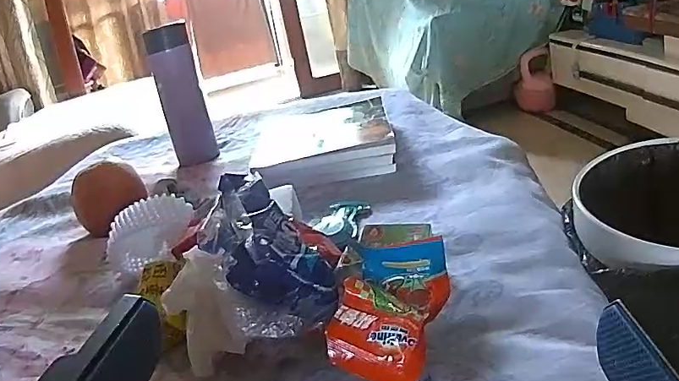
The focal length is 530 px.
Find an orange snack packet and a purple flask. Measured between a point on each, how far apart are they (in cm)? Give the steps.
Orange snack packet: at (373, 334), depth ~ 25.5 cm
Purple flask: at (166, 43), depth ~ 63.1 cm
Difference across the image ~ 35.6 cm
Depth difference = 63.1 - 25.5 = 37.6 cm
Distance = sqrt(difference across the image**2 + depth difference**2) = sqrt(35.6**2 + 37.6**2) = 51.8 cm
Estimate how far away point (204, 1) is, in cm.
363.0
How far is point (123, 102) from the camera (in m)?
1.972
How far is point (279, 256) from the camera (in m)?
0.250
